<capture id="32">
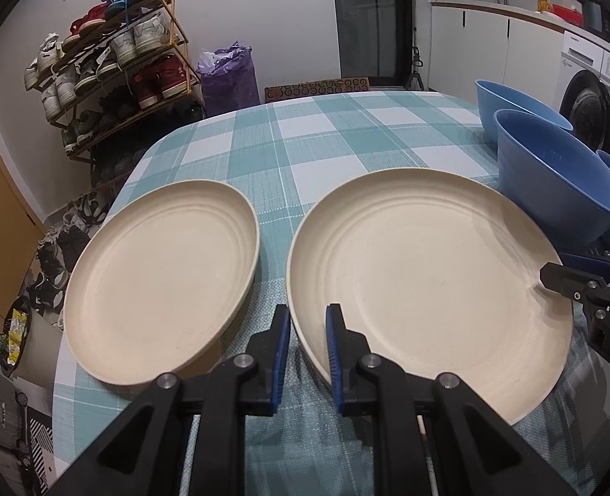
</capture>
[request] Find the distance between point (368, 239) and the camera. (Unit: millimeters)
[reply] Roughly 178 mm
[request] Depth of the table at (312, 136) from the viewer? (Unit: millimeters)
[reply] Roughly 323 mm
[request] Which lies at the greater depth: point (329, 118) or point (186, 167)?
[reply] Point (329, 118)
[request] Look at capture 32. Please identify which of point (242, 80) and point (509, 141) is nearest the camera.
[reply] Point (509, 141)
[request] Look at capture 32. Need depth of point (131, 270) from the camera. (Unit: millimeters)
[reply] Roughly 193 mm
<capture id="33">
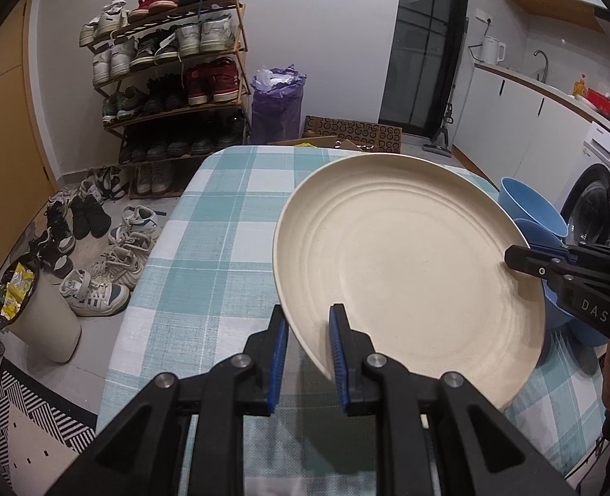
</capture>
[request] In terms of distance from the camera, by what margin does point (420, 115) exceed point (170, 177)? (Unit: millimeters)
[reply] Roughly 603 mm
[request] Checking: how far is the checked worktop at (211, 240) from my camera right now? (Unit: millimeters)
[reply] Roughly 313 mm
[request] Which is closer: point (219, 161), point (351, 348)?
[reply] Point (351, 348)
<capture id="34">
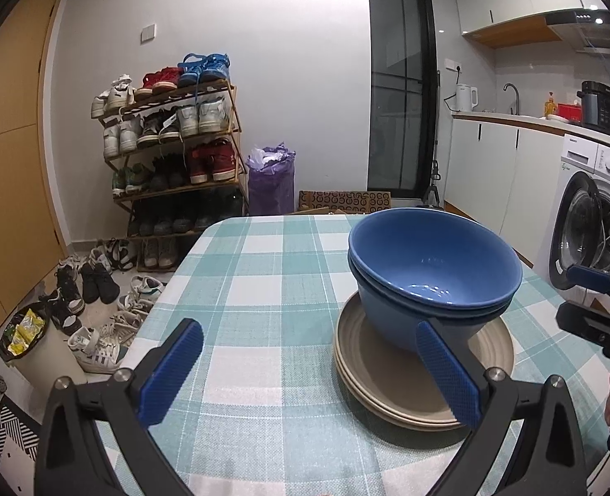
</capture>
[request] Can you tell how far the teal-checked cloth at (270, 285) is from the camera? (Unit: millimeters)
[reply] Roughly 373 mm
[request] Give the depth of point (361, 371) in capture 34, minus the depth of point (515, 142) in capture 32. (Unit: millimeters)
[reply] 87 mm
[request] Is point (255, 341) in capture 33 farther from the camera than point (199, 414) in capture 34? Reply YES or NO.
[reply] NO
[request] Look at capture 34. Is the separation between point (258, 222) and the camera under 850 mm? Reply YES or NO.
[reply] YES
